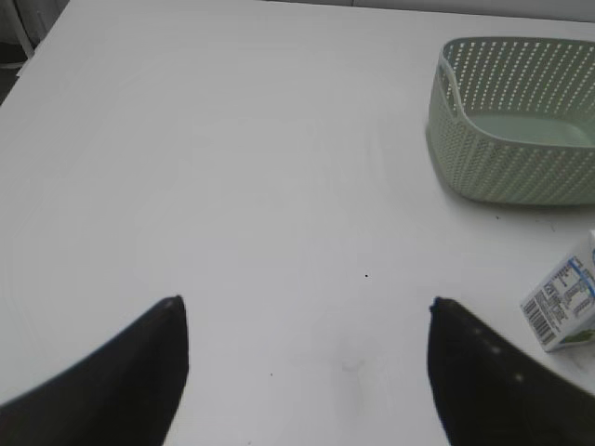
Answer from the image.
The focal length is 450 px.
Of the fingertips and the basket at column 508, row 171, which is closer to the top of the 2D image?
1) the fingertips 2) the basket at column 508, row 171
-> 2)
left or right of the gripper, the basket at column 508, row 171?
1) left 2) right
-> 2)
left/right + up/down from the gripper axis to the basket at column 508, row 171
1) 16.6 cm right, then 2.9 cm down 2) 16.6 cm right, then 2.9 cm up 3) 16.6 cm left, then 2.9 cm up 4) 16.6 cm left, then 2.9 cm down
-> 1)
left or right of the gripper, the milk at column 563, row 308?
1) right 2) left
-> 1)
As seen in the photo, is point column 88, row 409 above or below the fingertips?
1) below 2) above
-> 1)
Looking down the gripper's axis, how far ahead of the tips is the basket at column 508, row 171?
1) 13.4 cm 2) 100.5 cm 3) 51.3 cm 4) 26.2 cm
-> 4)
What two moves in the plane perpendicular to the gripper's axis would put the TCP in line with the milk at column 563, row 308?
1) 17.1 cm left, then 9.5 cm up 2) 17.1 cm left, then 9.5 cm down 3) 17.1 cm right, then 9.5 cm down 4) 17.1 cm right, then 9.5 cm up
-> 3)
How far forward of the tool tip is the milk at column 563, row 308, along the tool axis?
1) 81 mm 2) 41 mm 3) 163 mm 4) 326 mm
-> 3)
